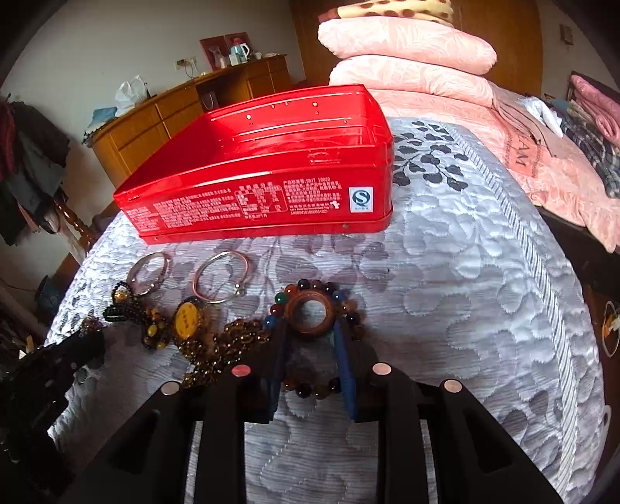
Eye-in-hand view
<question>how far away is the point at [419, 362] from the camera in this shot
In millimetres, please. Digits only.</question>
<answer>106</answer>
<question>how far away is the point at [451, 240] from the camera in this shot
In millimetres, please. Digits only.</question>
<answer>150</answer>
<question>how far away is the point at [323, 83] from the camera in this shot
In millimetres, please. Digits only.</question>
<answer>3092</answer>
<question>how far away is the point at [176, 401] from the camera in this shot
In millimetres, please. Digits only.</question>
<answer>55</answer>
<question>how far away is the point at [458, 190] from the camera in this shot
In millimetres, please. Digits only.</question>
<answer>184</answer>
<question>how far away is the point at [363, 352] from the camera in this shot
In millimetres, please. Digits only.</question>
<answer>85</answer>
